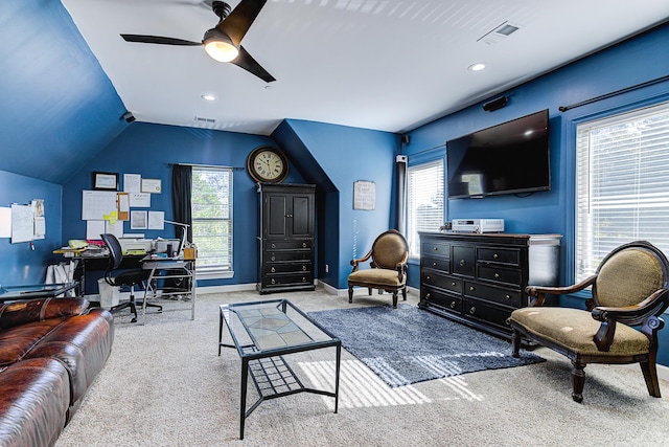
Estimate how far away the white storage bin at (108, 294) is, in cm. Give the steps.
Edge pixels: (103, 278), (106, 309)
True size ≈ 39.7 cm
Size in the image = √((106 - 103)² + (309 - 278)²) = 31 px
Focal length ≈ 330 px
Depth = focal length · true size / size in the image = 330 · 39.7 / 31 = 422.6 cm
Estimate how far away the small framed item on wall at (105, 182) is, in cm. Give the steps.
Edge pixels: (92, 181), (118, 181)
True size ≈ 35.9 cm
Size in the image = 118 - 92 = 26 px
Depth = focal length · true size / size in the image = 330 · 35.9 / 26 = 455.7 cm
